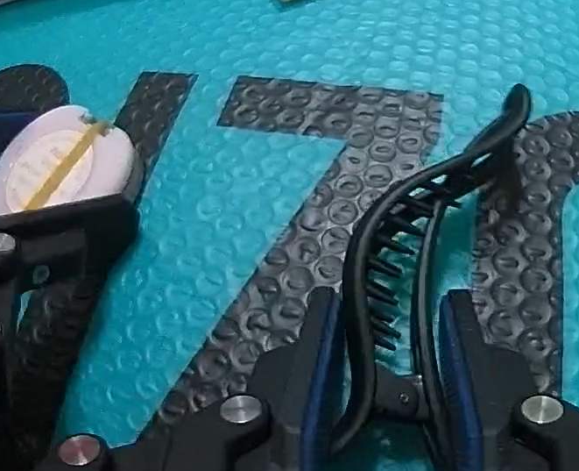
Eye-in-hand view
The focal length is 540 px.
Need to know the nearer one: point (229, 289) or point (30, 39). point (229, 289)
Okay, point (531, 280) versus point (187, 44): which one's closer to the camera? point (531, 280)
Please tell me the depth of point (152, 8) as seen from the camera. approx. 211 millimetres
